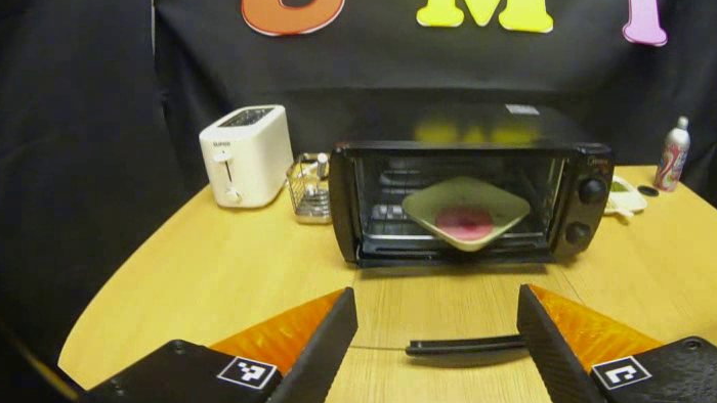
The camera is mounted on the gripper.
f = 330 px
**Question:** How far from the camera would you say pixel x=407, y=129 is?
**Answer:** approximately 35.3 centimeters

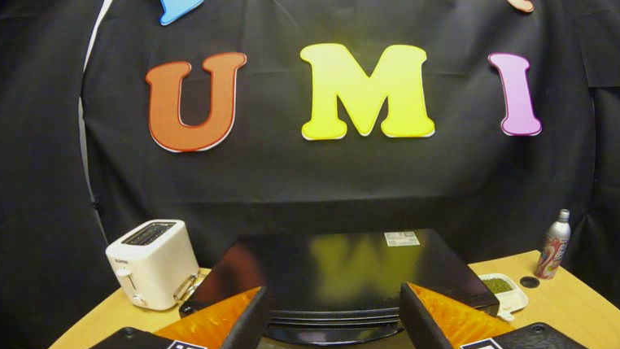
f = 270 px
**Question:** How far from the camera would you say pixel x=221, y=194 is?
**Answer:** approximately 60.2 centimeters

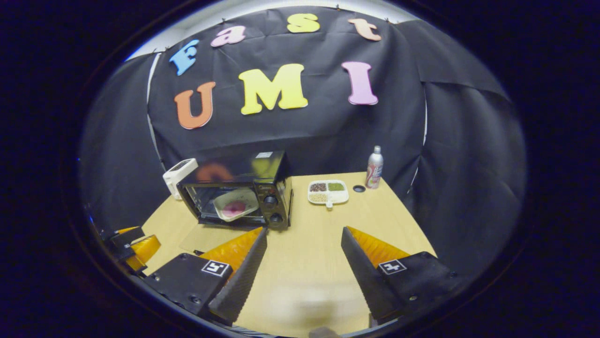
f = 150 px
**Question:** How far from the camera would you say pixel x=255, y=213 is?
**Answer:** approximately 44.3 centimeters

